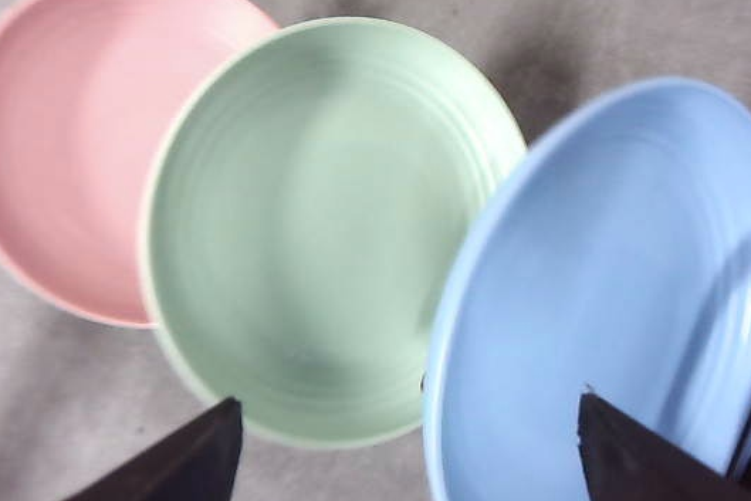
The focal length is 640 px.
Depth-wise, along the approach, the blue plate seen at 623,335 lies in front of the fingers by 13.2 cm.
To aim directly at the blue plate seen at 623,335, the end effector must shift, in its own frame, down.
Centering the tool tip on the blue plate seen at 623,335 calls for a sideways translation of 8.9 cm right.
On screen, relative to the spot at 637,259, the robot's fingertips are lower.
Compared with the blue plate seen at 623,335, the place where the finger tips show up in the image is lower.
